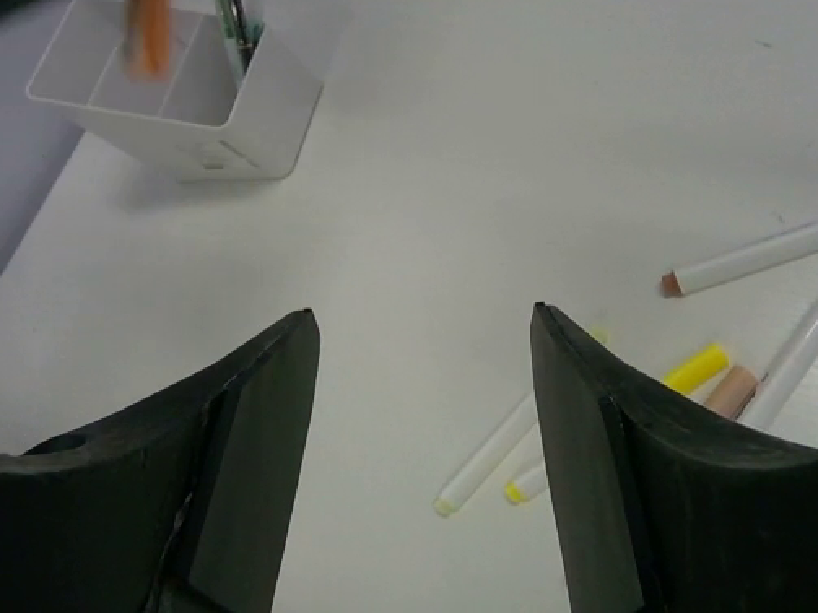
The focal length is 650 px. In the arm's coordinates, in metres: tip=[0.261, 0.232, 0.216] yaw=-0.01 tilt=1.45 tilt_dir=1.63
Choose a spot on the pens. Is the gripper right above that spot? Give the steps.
Pens: pixel (800, 241)
Where the gripper would land: (631, 474)
Gap right in the image: about 0.096 m
Gap up in the image: about 0.092 m
Image right, in the arm's axes = (cos(yaw), sin(yaw)) = (cos(-0.01), sin(-0.01)) = (1.000, -0.010)
Image up, in the arm's axes = (-sin(yaw), cos(yaw)) = (0.010, 1.000)
Move = gap right * image right + gap up * image up = 0.096 * (1.000, -0.010) + 0.092 * (0.010, 1.000) = (0.097, 0.091) m
New position = tip + move = (0.261, 0.232) + (0.097, 0.091) = (0.358, 0.323) m
Distance to move = sqrt(0.097^2 + 0.091^2) = 0.133 m
Lined up (within 0.02 m)? 0.133 >= 0.02, so no
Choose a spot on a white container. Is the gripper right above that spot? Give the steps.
White container: pixel (249, 122)
Where the gripper would land: (631, 474)
Gap right in the image: about -0.209 m
Gap up in the image: about 0.245 m
Image right, in the arm's axes = (cos(yaw), sin(yaw)) = (cos(-0.01), sin(-0.01)) = (1.000, -0.010)
Image up, in the arm's axes = (-sin(yaw), cos(yaw)) = (0.010, 1.000)
Move = gap right * image right + gap up * image up = -0.209 * (1.000, -0.010) + 0.245 * (0.010, 1.000) = (-0.207, 0.247) m
New position = tip + move = (0.261, 0.232) + (-0.207, 0.247) = (0.054, 0.479) m
Distance to move = sqrt((-0.207)^2 + 0.247^2) = 0.322 m
Lined up (within 0.02 m)? 0.322 >= 0.02, so no
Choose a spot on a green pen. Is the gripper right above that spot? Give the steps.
Green pen: pixel (233, 8)
Where the gripper would land: (631, 474)
Gap right in the image: about -0.195 m
Gap up in the image: about 0.307 m
Image right, in the arm's axes = (cos(yaw), sin(yaw)) = (cos(-0.01), sin(-0.01)) = (1.000, -0.010)
Image up, in the arm's axes = (-sin(yaw), cos(yaw)) = (0.010, 1.000)
Move = gap right * image right + gap up * image up = -0.195 * (1.000, -0.010) + 0.307 * (0.010, 1.000) = (-0.192, 0.309) m
New position = tip + move = (0.261, 0.232) + (-0.192, 0.309) = (0.069, 0.541) m
Distance to move = sqrt((-0.192)^2 + 0.309^2) = 0.364 m
Lined up (within 0.02 m)? 0.364 >= 0.02, so no
